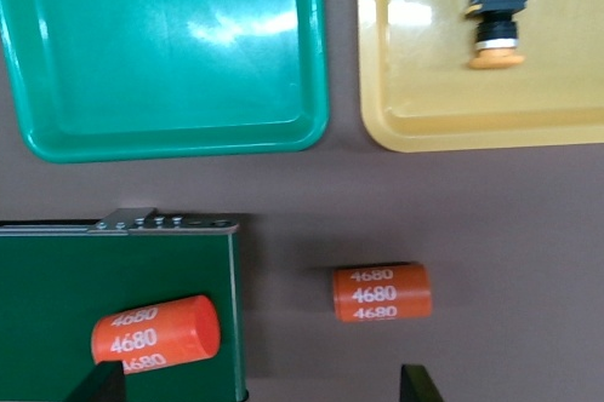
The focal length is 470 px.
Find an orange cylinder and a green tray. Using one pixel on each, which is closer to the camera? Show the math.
Orange cylinder: pixel (161, 336), depth ≈ 33.8 cm
Green tray: pixel (164, 33), depth ≈ 37.9 cm
Depths: 33.8 < 37.9
Closer: orange cylinder
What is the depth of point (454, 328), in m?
0.438
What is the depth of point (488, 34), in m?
0.343
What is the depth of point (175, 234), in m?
0.354
